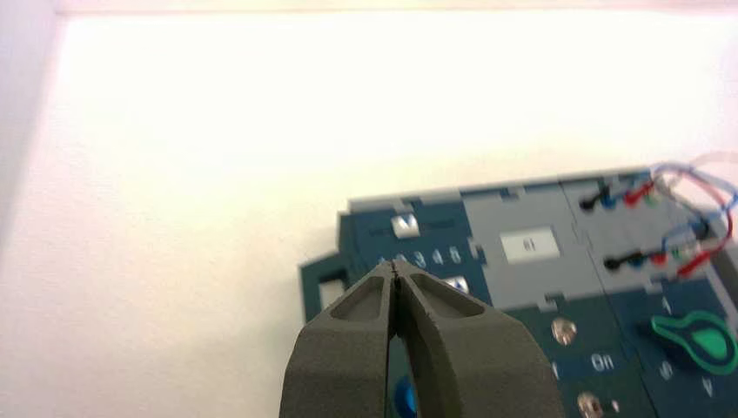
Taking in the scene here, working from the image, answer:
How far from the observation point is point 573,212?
339 millimetres

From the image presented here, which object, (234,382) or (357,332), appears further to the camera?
(234,382)

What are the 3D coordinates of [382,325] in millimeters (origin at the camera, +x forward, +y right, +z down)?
(86, 3, 26)

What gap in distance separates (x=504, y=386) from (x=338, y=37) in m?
0.531

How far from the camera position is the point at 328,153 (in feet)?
1.454

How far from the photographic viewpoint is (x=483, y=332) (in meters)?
0.080

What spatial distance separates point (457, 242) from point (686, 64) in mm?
534

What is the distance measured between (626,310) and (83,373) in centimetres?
46.7

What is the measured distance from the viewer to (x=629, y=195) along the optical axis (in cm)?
34.6

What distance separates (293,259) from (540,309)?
23.4 cm

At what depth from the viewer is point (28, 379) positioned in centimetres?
32.4

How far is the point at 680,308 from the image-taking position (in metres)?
0.310

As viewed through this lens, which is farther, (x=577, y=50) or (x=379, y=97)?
(x=577, y=50)

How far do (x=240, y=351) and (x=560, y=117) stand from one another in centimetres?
47.6

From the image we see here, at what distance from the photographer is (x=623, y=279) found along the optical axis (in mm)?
317

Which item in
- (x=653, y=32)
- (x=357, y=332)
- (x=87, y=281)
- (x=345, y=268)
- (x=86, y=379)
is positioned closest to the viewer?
(x=357, y=332)

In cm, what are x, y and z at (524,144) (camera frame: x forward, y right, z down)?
(47.5, 19.7, -8.6)

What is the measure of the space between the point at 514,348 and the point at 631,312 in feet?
0.993

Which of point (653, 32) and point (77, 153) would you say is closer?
point (77, 153)

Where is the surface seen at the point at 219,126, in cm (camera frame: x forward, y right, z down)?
(44.5, -17.6, -10.1)

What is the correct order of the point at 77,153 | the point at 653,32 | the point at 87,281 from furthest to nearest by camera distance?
the point at 653,32, the point at 77,153, the point at 87,281

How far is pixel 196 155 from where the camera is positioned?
0.427m

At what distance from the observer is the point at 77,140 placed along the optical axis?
16.61 inches
